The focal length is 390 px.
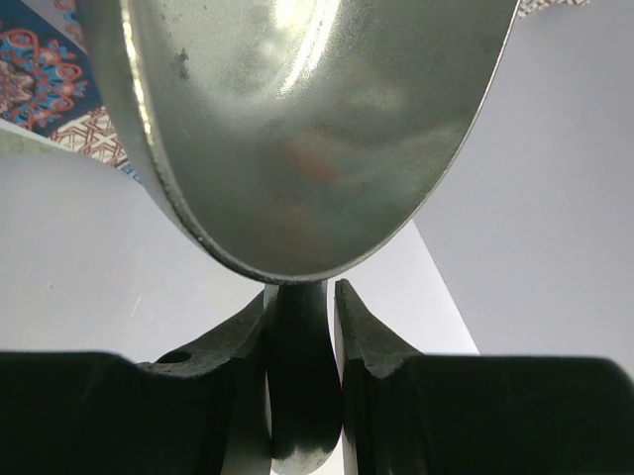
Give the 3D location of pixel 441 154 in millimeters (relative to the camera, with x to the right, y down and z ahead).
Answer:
(44, -30, 145)

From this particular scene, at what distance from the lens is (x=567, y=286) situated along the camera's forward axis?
0.55m

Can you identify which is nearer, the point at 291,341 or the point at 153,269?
the point at 291,341

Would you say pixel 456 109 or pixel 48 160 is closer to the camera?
pixel 456 109

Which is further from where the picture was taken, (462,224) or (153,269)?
(462,224)

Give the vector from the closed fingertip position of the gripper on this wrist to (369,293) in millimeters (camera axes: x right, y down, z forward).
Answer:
(68, 63, 402)

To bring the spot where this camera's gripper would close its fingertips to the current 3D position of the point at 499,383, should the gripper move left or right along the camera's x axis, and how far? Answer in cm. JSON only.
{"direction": "right", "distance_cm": 2.0}

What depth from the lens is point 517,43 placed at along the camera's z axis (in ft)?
1.76

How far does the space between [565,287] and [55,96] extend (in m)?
0.63

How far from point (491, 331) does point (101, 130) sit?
0.61 meters

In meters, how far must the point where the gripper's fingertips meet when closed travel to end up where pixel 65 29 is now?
0.21

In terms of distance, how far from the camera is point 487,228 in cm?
61.1

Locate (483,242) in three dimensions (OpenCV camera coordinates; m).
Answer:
(0.254, 0.012, 0.620)

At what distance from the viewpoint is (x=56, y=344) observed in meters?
0.32

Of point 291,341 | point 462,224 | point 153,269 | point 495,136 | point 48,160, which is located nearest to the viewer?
point 291,341

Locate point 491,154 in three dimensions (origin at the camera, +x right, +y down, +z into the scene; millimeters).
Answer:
(252, -122, 585)

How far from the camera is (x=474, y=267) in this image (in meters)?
0.64

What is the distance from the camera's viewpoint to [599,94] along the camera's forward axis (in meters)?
0.49

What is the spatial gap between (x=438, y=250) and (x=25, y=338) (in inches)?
22.48

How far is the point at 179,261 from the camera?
404 millimetres

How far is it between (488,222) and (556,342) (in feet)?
0.68

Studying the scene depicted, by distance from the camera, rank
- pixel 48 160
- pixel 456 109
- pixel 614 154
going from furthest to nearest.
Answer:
pixel 614 154 → pixel 48 160 → pixel 456 109

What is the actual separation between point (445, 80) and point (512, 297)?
0.55 meters

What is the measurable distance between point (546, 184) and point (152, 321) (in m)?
0.53

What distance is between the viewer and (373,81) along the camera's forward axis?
0.14 m

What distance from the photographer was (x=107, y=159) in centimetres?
36.2

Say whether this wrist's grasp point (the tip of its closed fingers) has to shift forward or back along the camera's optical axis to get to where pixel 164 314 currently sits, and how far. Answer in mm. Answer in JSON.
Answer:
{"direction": "forward", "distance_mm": 226}
